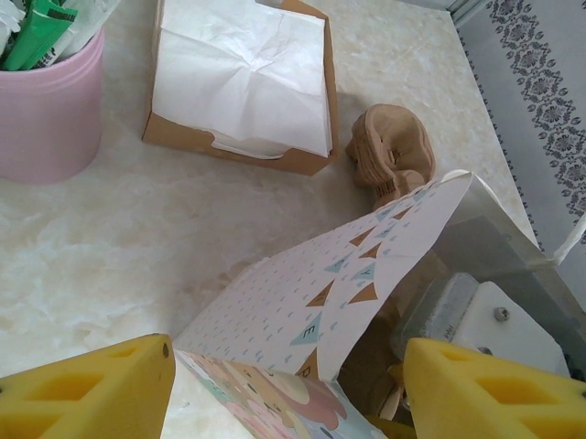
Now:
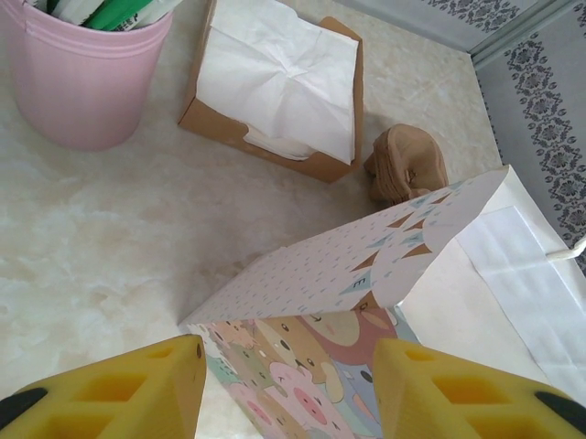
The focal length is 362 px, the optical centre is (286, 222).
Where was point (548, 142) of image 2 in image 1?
[539, 96]
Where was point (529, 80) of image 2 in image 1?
[514, 31]
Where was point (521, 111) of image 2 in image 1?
[508, 66]
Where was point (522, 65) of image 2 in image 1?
[505, 16]
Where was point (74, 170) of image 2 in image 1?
[37, 206]
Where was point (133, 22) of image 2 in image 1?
[52, 56]
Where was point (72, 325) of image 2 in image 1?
hidden
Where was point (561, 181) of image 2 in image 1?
[556, 136]
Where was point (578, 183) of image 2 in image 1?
[573, 136]
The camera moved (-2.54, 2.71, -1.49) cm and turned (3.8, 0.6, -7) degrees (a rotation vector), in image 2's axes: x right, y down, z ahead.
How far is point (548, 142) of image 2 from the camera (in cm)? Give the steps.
In image 1: (539, 96)
Lens distortion: small
Without the rotation = (539, 96) rotated by (-3.8, -0.6, 7) degrees = (541, 154)
Disparity in y = 154 - 142 = 12 px
Pixels from centre = 154 - 222 = -68 px
Depth = (focal length * move down - pixels from centre * move ahead) / disparity = (362 * 2.71 - (-68) * (-1.49)) / 12 = (981.02 - 101.32) / 12 = 879.7 / 12 = 73.3 cm
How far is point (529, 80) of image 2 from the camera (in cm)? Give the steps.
In image 1: (514, 31)
Lens distortion: small
Without the rotation = (514, 31) rotated by (-3.8, -0.6, 7) degrees = (522, 89)
Disparity in y = 89 - 80 = 9 px, too small to triangulate
Estimated depth: about 74.9 cm
